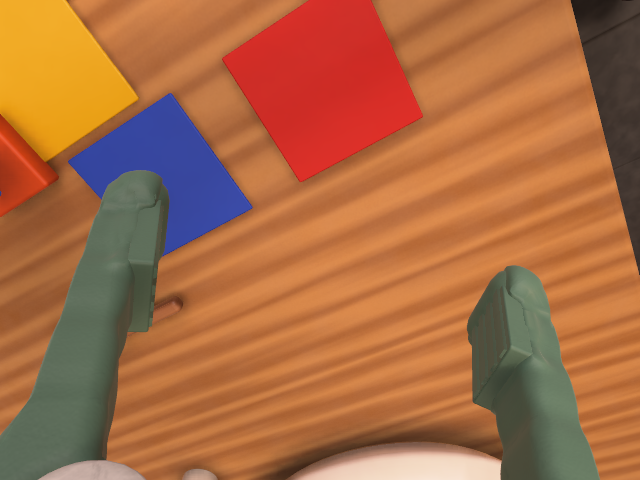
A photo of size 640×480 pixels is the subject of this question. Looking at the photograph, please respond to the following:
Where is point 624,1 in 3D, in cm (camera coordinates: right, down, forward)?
(81.7, -64.0, 113.4)

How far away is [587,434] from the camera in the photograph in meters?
0.64

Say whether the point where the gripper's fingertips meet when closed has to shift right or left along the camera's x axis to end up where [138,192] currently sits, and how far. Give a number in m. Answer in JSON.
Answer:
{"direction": "left", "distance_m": 0.051}

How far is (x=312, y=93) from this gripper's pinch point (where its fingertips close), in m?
0.30

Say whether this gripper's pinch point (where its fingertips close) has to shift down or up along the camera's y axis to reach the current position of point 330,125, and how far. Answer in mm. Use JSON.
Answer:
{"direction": "up", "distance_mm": 118}

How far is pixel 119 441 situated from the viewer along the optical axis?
26.72 inches

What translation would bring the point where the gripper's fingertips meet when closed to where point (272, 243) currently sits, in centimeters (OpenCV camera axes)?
(-5.8, -0.2, 35.2)

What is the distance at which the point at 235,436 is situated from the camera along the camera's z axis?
26.15 inches

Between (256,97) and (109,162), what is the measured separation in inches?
6.75

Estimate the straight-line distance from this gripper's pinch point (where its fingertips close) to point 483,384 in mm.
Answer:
57

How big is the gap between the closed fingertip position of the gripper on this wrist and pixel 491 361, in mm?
55

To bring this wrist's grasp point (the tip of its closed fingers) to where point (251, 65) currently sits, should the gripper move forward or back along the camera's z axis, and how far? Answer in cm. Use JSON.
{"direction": "forward", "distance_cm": 25.3}

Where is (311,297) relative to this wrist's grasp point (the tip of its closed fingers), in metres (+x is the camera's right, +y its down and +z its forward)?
(-0.014, 0.066, 0.389)

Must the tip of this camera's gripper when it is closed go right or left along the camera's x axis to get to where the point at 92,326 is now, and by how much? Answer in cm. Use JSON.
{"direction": "left", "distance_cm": 4.4}

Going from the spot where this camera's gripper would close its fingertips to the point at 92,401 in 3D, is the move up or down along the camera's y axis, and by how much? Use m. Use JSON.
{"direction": "down", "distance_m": 0.019}

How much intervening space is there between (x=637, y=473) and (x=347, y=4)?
824 millimetres

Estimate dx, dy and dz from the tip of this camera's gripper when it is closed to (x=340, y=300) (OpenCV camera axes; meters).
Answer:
(0.022, 0.070, 0.390)

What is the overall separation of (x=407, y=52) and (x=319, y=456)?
0.61m

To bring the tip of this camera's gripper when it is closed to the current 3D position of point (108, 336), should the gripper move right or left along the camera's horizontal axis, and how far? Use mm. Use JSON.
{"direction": "left", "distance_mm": 41}

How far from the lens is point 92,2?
370 mm
